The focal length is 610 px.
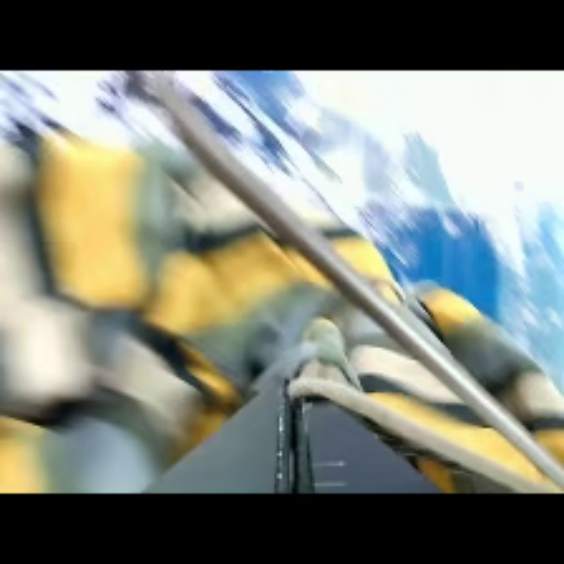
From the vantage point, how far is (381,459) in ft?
0.358
